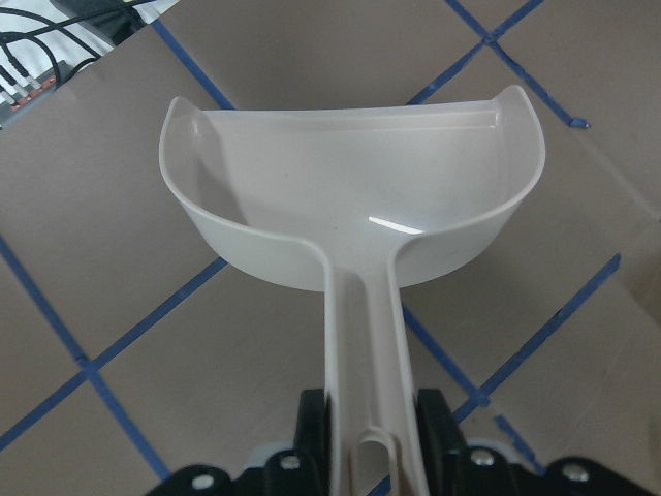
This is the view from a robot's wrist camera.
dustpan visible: yes
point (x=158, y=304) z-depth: 42.9 centimetres
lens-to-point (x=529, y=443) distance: 41.2 centimetres
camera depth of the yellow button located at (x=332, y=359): not in view
